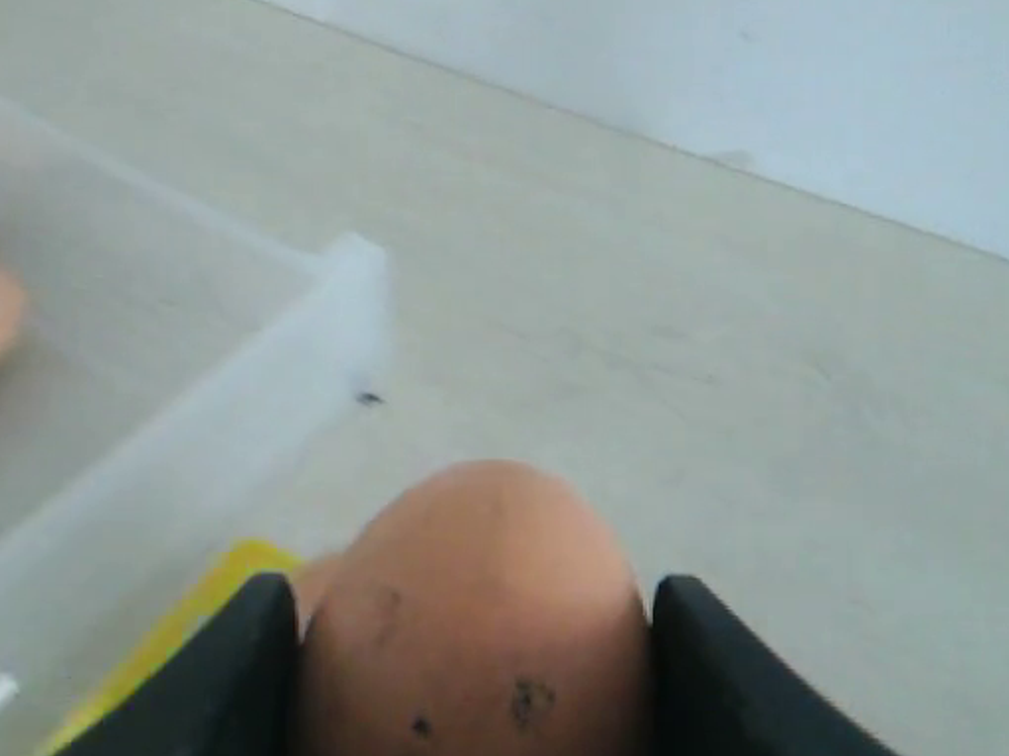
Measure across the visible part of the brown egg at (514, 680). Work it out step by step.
True size ≈ 3.7 cm
Edge pixels: (299, 680), (649, 680)
Apparent size = 649 - 299 = 350 px
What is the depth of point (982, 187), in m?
0.421
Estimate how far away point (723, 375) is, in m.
0.391
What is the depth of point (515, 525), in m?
0.104
